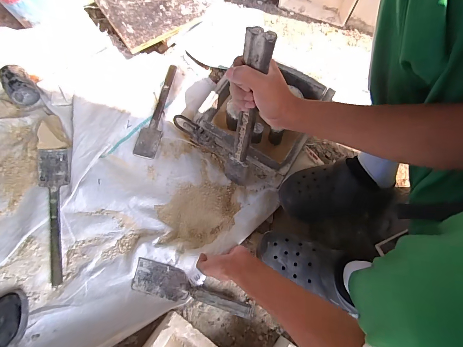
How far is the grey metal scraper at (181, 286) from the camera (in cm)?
55.9
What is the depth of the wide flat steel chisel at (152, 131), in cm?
70.6
